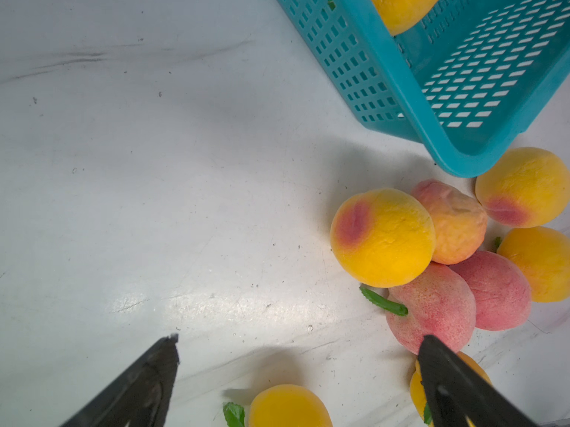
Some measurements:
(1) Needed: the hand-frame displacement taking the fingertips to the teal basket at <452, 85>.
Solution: 13.6cm to the right; 7.6cm up; 17.1cm forward
